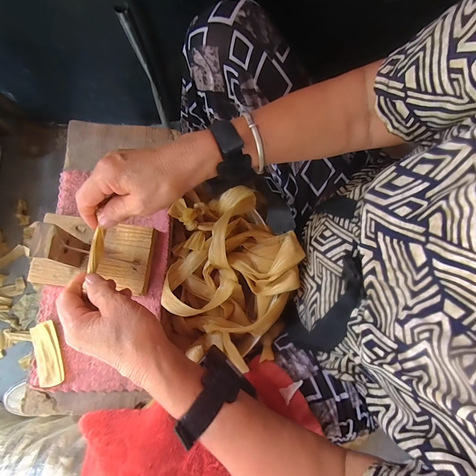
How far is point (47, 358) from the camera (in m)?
0.359
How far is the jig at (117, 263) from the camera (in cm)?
33.4
